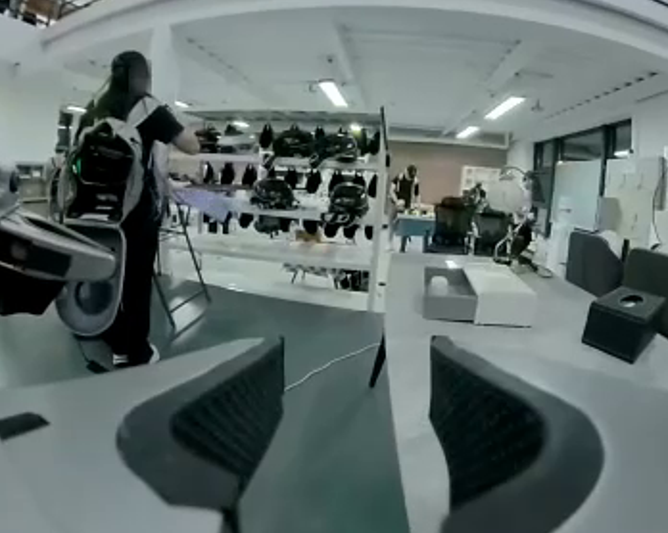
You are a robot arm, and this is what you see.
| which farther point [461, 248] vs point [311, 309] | Point [461, 248] |
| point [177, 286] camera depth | 8.0 ft |
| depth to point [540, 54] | 7.0 ft |
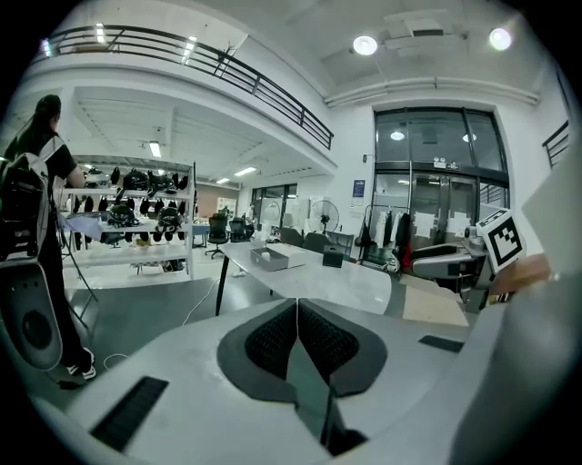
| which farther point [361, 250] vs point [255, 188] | Point [255, 188] |
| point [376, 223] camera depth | 10.4 ft |
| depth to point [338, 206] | 11.7 ft |
